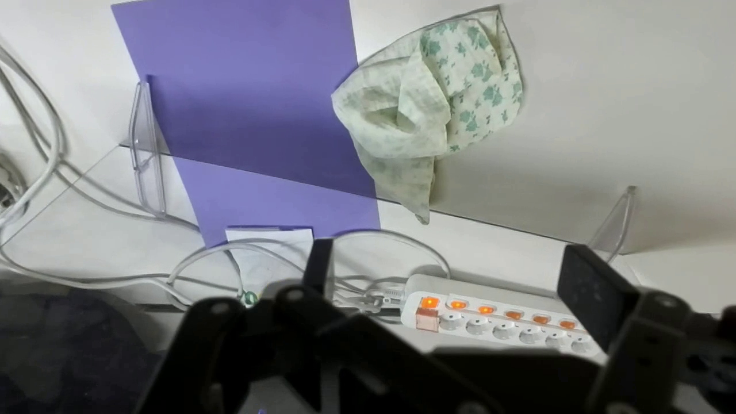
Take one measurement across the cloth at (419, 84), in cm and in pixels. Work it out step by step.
Actual size ≈ 16.0 cm
Opposite edges: (380, 51), (484, 138)
Apparent size = √((484 - 380)² + (138 - 51)²) = 136 px
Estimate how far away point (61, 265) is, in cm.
67.0
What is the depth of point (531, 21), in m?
0.441
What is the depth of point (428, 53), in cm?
45.2
